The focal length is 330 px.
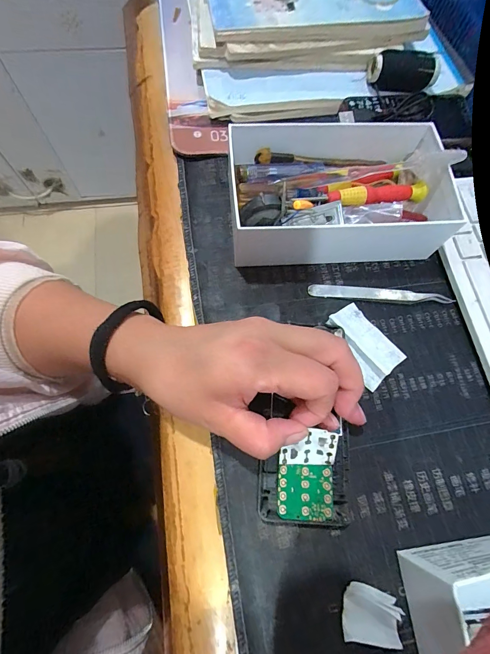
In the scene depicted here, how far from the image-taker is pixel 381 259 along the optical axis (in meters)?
0.277

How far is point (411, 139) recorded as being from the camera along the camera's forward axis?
0.273m

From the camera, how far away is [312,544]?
0.211m

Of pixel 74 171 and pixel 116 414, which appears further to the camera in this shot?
pixel 74 171

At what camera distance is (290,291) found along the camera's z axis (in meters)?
0.267

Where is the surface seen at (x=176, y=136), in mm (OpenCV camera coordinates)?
(-64, -178, 305)

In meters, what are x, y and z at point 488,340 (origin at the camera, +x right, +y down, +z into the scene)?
(0.187, 0.010, 0.252)

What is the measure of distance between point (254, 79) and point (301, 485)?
0.349 meters

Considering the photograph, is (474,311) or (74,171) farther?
(74,171)

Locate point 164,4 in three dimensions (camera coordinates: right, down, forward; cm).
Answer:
(-9.1, -36.2, 36.7)

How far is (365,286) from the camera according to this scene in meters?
0.270

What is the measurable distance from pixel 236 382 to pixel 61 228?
1.317m

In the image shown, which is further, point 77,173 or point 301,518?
point 77,173

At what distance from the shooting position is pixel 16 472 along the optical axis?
0.219 meters

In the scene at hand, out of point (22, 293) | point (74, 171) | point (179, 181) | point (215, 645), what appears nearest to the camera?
point (215, 645)

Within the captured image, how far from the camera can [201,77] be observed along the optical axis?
32.5 cm

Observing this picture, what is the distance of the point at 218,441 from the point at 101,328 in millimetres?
108

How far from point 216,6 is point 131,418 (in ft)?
1.448

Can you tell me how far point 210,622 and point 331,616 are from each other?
7.3 cm

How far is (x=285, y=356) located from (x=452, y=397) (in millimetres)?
156

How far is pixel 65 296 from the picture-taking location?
9.53 inches

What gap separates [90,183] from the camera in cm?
107.5

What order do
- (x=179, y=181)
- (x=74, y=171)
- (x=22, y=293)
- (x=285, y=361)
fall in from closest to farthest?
(x=285, y=361) < (x=22, y=293) < (x=179, y=181) < (x=74, y=171)
